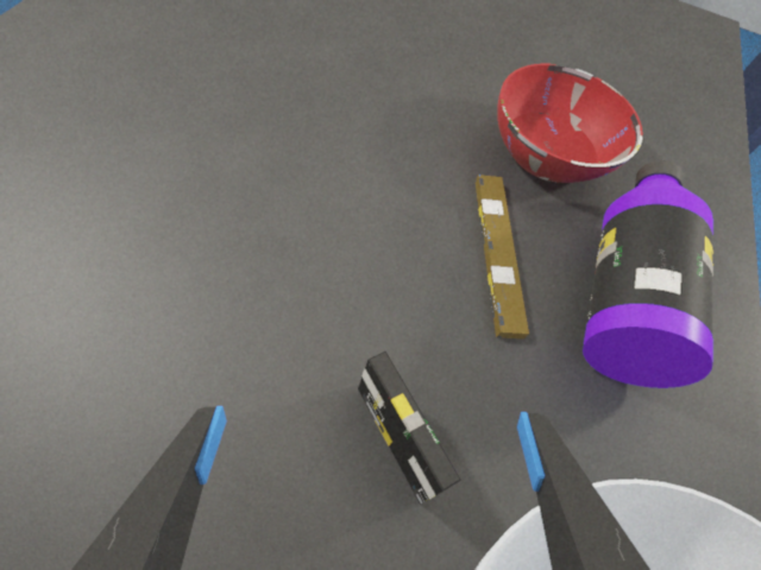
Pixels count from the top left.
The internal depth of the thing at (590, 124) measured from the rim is 3.4 cm.
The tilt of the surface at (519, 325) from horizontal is 0 deg.
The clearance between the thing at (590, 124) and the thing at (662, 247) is 1.0 cm.
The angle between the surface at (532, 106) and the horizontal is 50 deg.
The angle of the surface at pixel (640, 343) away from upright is 0 deg.
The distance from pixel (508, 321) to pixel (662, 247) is 9.7 cm.
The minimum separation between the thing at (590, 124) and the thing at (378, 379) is 19.4 cm.
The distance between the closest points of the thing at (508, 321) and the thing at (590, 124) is 1.8 cm.
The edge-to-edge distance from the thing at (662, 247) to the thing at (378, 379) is 11.5 cm.
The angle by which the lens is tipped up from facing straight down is 32 deg.
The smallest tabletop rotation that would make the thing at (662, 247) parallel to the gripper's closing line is 70 deg.
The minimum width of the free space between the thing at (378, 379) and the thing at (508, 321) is 8.4 cm.
